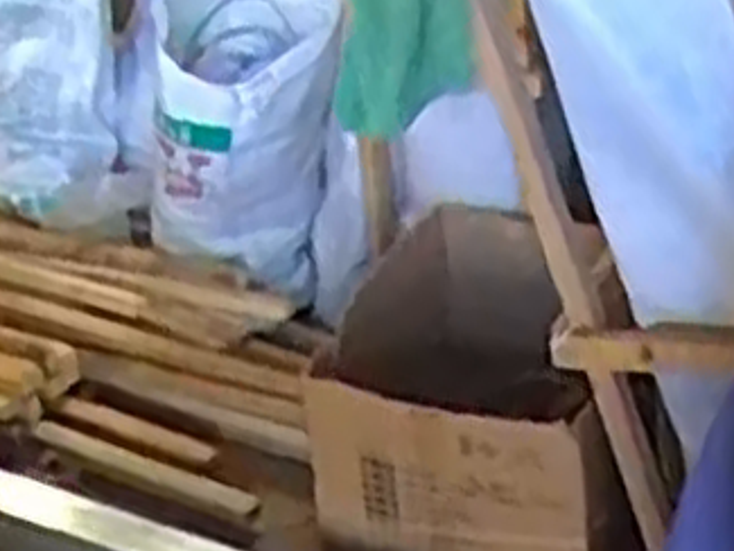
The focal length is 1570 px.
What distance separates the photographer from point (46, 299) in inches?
111.46

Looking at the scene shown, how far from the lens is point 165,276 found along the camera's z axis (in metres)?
2.60

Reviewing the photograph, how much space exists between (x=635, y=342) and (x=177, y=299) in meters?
1.20

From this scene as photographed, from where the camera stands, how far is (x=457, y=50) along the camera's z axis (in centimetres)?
149.7

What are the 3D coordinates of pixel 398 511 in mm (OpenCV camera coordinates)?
(39, 288, 1937)

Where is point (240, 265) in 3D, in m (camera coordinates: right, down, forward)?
(-0.199, -0.017, 2.489)

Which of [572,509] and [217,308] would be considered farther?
[217,308]

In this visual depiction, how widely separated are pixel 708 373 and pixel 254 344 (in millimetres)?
1116

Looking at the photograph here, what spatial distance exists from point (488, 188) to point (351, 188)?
221 millimetres

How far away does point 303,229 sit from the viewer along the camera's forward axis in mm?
2425

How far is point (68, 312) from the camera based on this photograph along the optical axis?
2.78 meters

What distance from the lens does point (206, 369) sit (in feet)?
8.51

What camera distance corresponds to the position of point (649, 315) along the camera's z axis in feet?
5.12

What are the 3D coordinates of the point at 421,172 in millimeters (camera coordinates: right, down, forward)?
(78, -148, 2245)

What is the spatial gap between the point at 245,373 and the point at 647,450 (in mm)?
1114

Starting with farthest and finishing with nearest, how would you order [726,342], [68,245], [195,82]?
[68,245]
[195,82]
[726,342]

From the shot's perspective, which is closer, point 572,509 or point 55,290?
point 572,509

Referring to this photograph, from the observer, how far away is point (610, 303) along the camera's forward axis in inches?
63.79

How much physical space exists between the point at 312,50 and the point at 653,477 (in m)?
1.00

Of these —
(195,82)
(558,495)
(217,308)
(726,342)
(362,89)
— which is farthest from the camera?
(217,308)

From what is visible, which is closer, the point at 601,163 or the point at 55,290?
the point at 601,163

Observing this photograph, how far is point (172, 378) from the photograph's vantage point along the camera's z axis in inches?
103.38

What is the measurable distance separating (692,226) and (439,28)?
32.8cm
